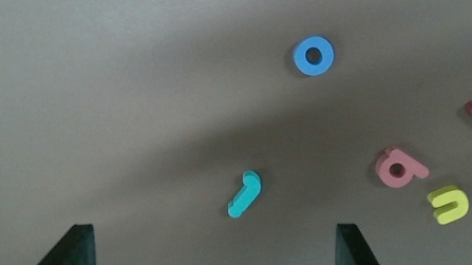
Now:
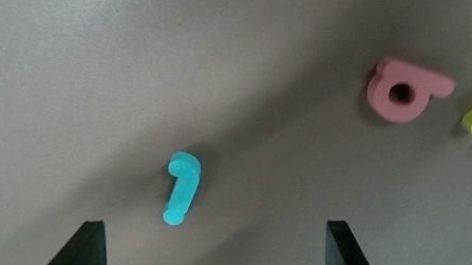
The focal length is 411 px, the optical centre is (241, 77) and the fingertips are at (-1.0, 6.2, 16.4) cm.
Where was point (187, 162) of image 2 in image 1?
[255, 178]
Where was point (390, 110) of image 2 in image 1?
[387, 178]
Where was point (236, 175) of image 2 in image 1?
[281, 195]
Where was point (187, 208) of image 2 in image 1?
[245, 208]
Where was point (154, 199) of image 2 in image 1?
[223, 196]
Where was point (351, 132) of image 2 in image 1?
[359, 185]
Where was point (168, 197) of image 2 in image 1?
[234, 198]
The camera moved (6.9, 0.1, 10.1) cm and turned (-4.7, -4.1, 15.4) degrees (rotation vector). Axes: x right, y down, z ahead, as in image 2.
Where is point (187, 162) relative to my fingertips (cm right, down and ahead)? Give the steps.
Match in image 1: (255, 178)
Lens distortion: small
With the camera's turn undone = (255, 178) rotated by (4.7, 4.1, -15.4) degrees = (305, 133)
Disparity in x = 305 - 187 = 118 px
Pixels from centre = 305 - 241 = 64 px
Depth = (focal length * move right - pixels from centre * move ahead) / disparity = (411 * 6.9 - 64 * 10.1) / 118 = (2835.9 - 646.4) / 118 = 2189.5 / 118 = 18.6 cm
Right of the camera = (x - centre x) * depth / focal length = (187 - 241) * 18.6 / 411 = -2.4 cm
Down from the camera = (y - centre y) * depth / focal length = (162 - 77) * 18.6 / 411 = 3.8 cm
Offset = (right, down, depth) - fingertips = (-2.4, 3.8, 18.6) - (-1.0, 6.2, 16.4) = (-1.4, -2.4, 2.2) cm
Between the fingers? no
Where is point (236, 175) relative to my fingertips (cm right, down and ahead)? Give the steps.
Match in image 1: (281, 195)
Lens distortion: small
With the camera's turn undone = (281, 195) rotated by (4.7, 4.1, -15.4) degrees = (335, 142)
Disparity in x = 335 - 236 = 99 px
Pixels from centre = 335 - 241 = 94 px
Depth = (focal length * move right - pixels from centre * move ahead) / disparity = (411 * 6.9 - 94 * 10.1) / 99 = (2835.9 - 949.4) / 99 = 1886.5 / 99 = 19.1 cm
Right of the camera = (x - centre x) * depth / focal length = (236 - 241) * 19.1 / 411 = -0.2 cm
Down from the camera = (y - centre y) * depth / focal length = (175 - 77) * 19.1 / 411 = 4.6 cm
Offset = (right, down, depth) - fingertips = (-0.2, 4.6, 19.1) - (-1.0, 6.2, 16.4) = (0.8, -1.6, 2.7) cm
Between the fingers? no
